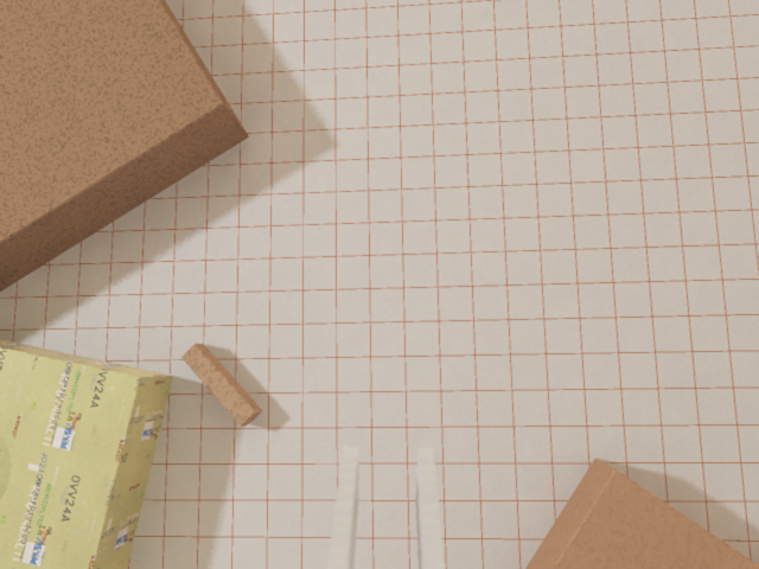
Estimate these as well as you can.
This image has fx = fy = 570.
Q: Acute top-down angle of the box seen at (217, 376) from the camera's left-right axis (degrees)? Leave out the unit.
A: 46
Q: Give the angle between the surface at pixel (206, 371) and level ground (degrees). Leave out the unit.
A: 0
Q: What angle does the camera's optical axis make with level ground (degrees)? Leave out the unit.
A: 81
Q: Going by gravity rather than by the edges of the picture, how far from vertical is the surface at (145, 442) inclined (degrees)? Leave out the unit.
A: 0
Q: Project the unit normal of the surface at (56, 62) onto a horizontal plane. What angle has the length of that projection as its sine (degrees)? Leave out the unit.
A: 0
